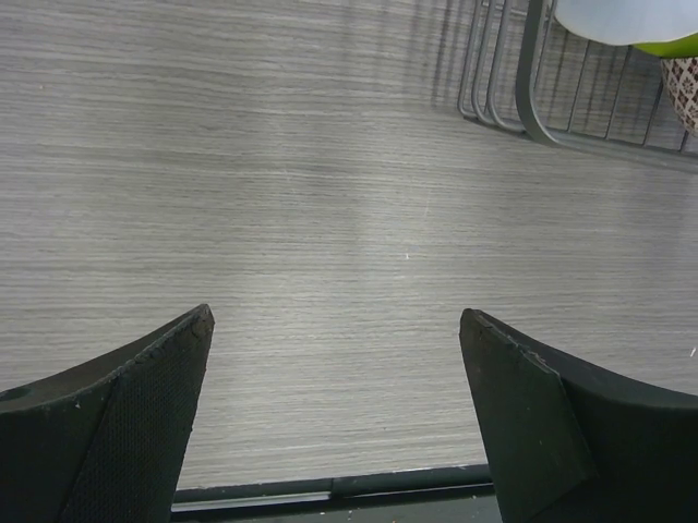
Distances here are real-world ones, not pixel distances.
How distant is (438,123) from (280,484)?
0.280 m

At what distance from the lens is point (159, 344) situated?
10.5 centimetres

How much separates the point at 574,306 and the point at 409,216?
157 millimetres

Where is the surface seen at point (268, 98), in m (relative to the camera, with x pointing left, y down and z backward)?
(0.048, -0.097, -0.250)

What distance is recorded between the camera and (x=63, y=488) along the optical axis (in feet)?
0.223

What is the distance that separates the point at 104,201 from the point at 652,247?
1.285 feet

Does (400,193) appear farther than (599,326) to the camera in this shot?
No

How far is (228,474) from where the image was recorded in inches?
11.96

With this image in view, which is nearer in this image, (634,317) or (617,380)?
(617,380)

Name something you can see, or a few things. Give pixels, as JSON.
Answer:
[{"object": "rack", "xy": [534, 109]}]

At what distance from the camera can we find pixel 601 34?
233 mm

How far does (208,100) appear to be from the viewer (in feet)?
0.798

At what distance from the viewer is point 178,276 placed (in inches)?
10.37

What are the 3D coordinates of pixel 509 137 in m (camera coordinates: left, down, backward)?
(-0.108, -0.085, -0.287)

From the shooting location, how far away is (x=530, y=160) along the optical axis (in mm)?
294

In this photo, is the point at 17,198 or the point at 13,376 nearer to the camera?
the point at 17,198

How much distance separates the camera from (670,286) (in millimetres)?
347

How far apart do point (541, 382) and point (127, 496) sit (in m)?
0.090
